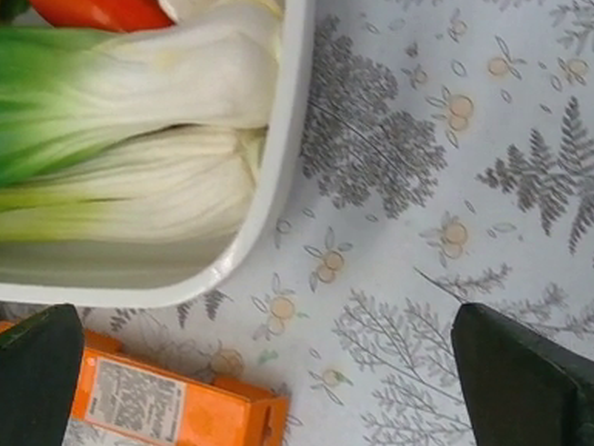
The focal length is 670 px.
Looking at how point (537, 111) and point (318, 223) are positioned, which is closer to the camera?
point (537, 111)

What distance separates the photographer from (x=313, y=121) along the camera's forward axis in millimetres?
344

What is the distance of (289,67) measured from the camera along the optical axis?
264 mm

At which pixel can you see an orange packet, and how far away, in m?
(181, 408), 0.328 m

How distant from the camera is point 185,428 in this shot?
32.6 cm

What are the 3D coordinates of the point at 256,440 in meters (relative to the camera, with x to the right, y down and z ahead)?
(-0.020, 0.106, 0.322)

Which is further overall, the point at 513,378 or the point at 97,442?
the point at 97,442

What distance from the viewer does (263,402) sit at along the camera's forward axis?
322mm

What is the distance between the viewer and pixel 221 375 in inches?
13.95

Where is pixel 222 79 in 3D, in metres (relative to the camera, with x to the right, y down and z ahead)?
(-0.031, -0.059, 0.277)

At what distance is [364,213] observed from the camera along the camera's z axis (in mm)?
333

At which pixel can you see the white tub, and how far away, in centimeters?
(289, 91), 26.4 centimeters

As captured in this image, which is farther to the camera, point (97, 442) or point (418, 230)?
point (97, 442)

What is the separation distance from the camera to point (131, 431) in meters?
0.34

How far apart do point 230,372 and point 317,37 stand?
181 mm

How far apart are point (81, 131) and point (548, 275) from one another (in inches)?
8.83

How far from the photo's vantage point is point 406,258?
324mm

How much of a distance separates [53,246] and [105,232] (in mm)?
43

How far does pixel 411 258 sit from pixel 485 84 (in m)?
0.09
